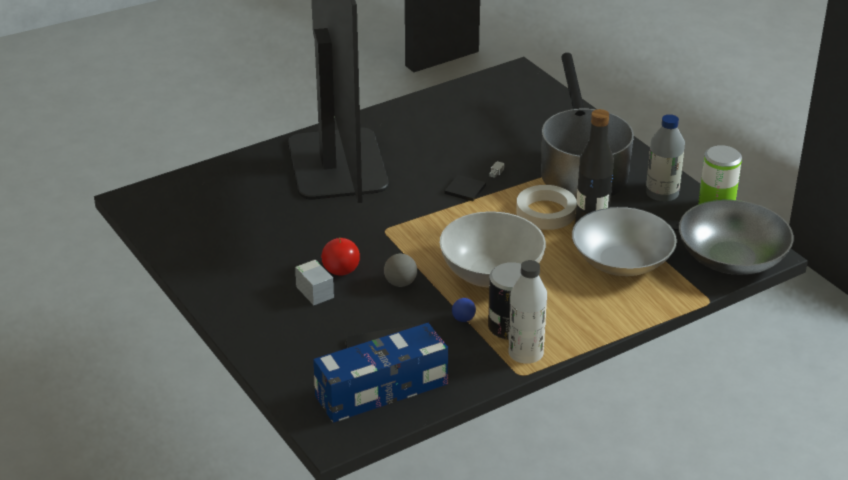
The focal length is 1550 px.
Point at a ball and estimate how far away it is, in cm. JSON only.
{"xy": [464, 310], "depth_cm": 254.6}
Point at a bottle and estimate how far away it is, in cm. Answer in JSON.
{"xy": [527, 315], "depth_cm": 242.8}
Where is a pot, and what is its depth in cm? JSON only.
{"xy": [575, 137], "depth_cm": 297.0}
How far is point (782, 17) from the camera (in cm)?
531.5
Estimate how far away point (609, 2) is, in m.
5.402
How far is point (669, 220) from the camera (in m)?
2.802
